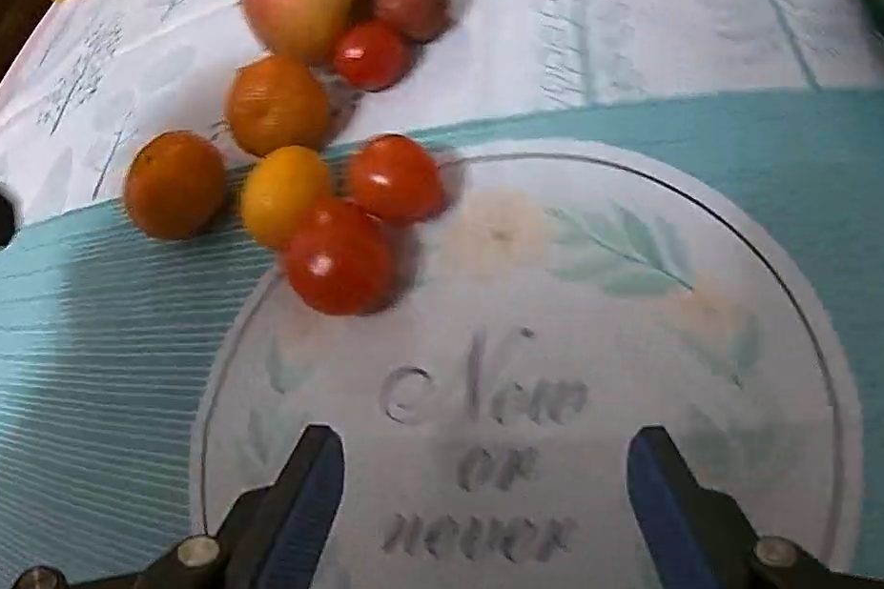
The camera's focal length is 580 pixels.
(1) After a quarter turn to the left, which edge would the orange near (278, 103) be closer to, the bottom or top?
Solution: bottom
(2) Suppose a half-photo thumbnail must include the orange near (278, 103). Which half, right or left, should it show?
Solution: left
